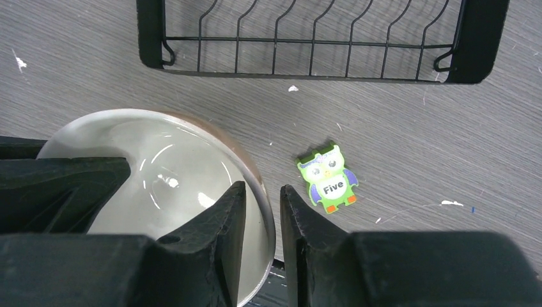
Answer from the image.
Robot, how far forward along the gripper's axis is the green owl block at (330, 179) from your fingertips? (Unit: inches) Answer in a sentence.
Moving straight along its axis, the tool tip reaches the level of the green owl block at (330, 179) after 3.5in.
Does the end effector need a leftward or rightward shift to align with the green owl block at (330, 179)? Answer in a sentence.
From the hand's current position, the green owl block at (330, 179) is to the right.
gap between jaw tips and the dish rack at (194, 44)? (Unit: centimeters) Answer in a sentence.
Distance from the claw tips to the dish rack at (194, 44) is estimated at 19.8cm.
